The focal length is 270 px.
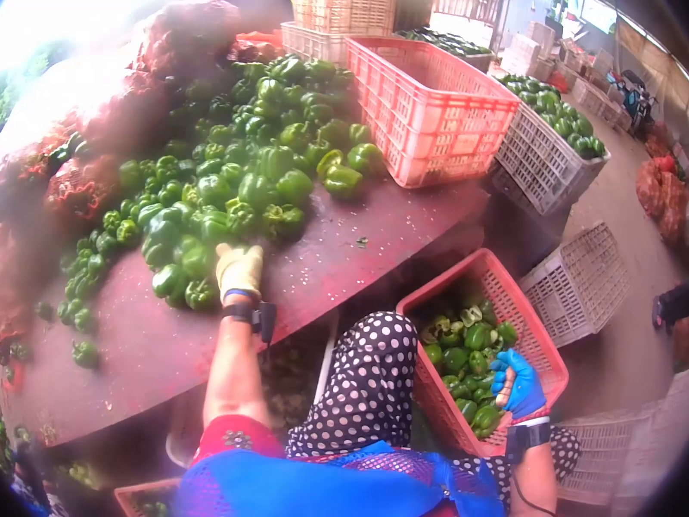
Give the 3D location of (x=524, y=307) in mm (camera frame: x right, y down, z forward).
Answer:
(511, 145, 617)

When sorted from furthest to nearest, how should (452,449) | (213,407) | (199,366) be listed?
1. (452,449)
2. (199,366)
3. (213,407)

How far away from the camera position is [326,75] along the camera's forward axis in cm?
67.7

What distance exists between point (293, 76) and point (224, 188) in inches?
15.90

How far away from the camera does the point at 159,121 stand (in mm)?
670

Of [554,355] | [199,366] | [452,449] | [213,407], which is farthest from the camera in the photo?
[452,449]

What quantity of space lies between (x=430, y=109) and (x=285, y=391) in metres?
0.829

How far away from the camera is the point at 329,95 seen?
685 mm

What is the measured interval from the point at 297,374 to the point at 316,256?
16.11 inches

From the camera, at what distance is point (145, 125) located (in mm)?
631

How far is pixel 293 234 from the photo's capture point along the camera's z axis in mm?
611

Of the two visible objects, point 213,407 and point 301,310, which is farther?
point 301,310

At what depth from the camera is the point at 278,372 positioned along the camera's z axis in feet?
2.421

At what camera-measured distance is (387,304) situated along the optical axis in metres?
0.832

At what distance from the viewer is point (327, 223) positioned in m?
0.643

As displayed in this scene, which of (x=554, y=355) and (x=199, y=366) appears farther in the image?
(x=554, y=355)

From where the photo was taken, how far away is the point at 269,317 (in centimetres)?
44.3

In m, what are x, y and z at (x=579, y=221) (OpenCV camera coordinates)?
(1.460, -0.196, 1.141)

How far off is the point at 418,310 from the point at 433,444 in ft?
1.516

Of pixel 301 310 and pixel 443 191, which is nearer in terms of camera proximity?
pixel 301 310

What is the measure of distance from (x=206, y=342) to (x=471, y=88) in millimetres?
1013

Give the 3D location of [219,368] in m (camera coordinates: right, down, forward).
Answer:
(-0.173, 0.158, 0.320)

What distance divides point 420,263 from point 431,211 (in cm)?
29.8
